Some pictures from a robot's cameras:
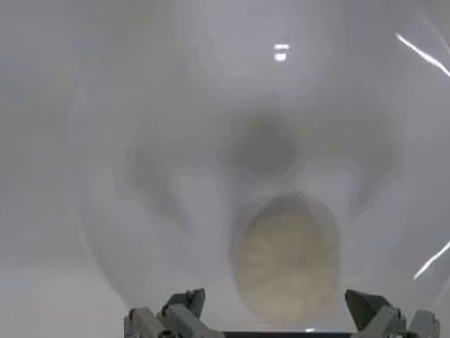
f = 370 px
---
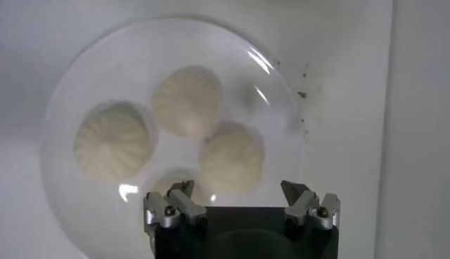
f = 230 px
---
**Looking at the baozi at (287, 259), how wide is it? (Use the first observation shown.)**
~0.084m

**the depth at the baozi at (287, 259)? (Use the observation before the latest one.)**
~0.294m

